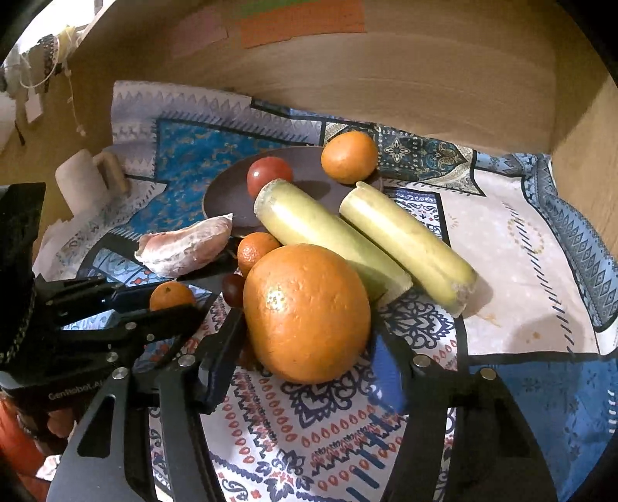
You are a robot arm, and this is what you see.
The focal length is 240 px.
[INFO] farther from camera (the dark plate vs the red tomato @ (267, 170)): The dark plate.
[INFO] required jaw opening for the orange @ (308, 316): 52mm.
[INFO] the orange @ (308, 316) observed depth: 83mm.
